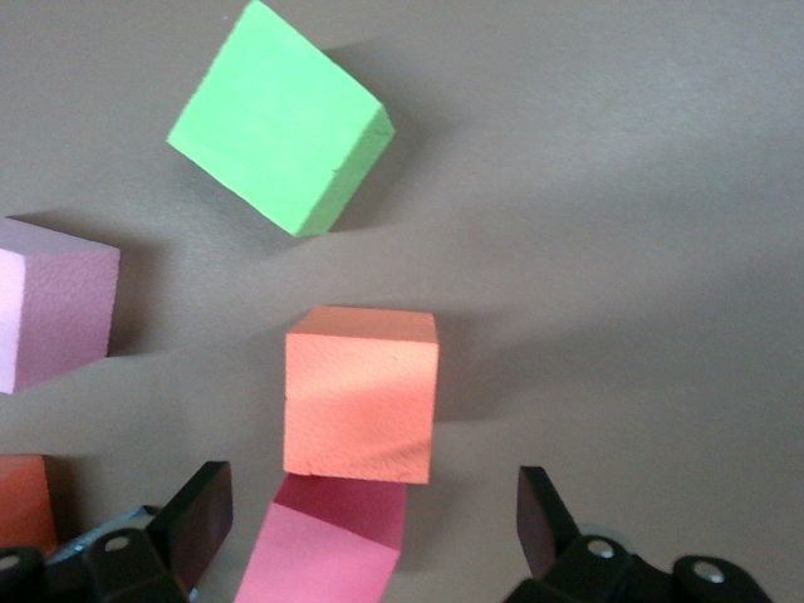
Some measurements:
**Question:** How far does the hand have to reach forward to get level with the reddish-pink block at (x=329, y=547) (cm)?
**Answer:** ~4.0 cm

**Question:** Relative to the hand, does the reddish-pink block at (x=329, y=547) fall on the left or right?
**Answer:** left

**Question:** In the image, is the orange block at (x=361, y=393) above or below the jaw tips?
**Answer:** above

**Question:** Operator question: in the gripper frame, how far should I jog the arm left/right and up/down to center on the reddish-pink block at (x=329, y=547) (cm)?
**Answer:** left by 2.2 cm, down by 4.4 cm

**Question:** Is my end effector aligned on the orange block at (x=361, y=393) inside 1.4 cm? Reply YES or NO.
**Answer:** NO

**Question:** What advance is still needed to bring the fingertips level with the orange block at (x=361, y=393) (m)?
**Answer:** ~0.031 m

